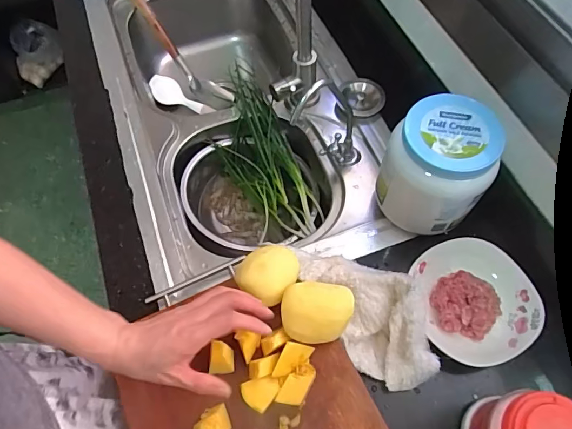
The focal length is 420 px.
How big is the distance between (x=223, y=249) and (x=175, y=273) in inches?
4.02

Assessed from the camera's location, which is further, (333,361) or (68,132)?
(68,132)

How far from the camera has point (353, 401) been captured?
49.9cm

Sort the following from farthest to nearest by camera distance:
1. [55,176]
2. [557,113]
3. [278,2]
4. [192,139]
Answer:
[55,176]
[278,2]
[192,139]
[557,113]

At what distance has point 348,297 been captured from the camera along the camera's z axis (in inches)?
19.89

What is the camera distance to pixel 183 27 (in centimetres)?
106.4

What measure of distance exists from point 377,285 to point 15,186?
157.0 centimetres

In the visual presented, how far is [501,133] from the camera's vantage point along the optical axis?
51.9 centimetres

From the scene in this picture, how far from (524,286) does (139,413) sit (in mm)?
517

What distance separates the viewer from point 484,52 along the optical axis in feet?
2.038

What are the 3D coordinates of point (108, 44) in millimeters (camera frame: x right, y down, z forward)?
(-362, -349, 863)

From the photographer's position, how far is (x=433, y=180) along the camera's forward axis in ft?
1.788

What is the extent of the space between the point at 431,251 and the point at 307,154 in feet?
1.056

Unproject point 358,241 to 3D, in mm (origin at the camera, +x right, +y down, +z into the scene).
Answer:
(109, 41, 639)

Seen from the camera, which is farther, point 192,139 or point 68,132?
point 68,132

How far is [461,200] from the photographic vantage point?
0.543 m

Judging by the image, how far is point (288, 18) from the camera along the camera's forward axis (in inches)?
35.82

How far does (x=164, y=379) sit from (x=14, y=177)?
1538 millimetres

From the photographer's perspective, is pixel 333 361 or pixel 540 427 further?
pixel 333 361

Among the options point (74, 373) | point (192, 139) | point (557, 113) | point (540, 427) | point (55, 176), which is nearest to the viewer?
point (540, 427)

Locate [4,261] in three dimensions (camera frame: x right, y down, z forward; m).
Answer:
(-0.253, 0.042, 0.379)

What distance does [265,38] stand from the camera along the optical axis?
1054 mm

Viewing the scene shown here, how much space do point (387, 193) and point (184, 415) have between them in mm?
391
